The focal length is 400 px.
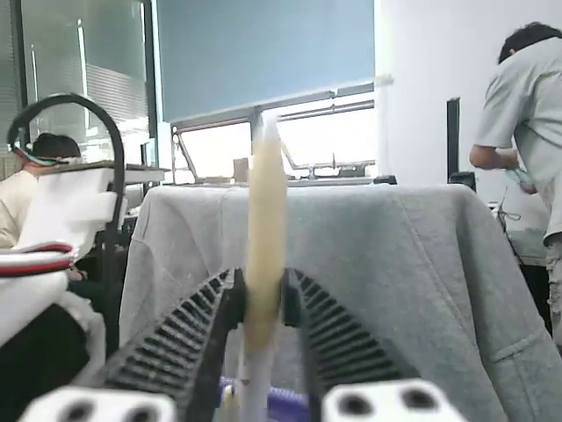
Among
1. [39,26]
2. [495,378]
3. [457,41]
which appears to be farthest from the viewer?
[39,26]

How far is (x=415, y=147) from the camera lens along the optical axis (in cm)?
187.3

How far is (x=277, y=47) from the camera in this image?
7.580 feet

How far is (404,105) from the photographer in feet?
6.229

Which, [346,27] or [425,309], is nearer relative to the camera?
[425,309]

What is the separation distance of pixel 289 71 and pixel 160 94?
1091mm

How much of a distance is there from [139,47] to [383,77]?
74.25 inches

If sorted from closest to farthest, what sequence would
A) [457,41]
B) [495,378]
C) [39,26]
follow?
[495,378] < [457,41] < [39,26]

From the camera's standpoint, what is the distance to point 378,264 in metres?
0.365

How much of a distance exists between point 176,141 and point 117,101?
0.497m

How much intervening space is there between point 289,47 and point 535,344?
219.9 cm

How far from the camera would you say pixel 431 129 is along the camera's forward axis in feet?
6.006

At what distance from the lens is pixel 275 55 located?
232.1 cm

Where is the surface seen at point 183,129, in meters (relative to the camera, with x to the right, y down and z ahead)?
(-0.653, -0.521, 2.798)

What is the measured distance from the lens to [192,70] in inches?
105.60

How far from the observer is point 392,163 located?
1.936 m

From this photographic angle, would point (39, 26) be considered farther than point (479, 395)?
Yes

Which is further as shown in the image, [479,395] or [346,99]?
[346,99]

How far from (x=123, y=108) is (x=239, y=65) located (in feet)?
3.150

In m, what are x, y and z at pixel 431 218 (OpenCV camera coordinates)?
(0.133, 0.012, 0.344)

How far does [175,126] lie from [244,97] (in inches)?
25.36

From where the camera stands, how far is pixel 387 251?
14.17 inches

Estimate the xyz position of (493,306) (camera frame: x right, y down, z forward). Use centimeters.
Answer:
(17.5, 8.2, 32.3)
